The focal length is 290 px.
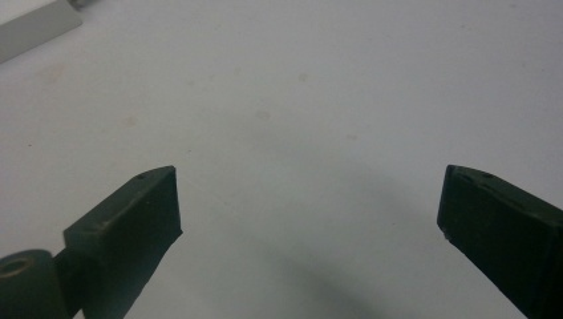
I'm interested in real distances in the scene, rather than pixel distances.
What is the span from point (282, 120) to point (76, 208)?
130 millimetres

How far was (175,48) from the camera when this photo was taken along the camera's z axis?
22.7 centimetres

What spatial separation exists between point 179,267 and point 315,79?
5.78 inches

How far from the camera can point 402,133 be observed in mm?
178

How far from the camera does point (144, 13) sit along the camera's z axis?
0.254 metres

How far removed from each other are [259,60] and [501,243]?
18.7 centimetres

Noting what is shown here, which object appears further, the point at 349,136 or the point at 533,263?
the point at 349,136

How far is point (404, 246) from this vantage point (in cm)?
14.5

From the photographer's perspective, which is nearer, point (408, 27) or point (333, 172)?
point (333, 172)

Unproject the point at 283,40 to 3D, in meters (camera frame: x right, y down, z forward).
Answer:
(0.002, -0.093, 0.227)

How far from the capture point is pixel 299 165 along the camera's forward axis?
17.0 cm

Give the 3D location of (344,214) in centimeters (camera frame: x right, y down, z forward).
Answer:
(3.4, 3.0, 15.4)

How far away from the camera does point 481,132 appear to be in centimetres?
17.6

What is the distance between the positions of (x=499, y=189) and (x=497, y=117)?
138 millimetres

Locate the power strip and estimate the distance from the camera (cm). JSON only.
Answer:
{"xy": [36, 25], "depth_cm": 22.6}

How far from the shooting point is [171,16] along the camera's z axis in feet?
0.829

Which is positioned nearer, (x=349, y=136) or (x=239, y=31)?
(x=349, y=136)

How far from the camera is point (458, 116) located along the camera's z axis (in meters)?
0.183
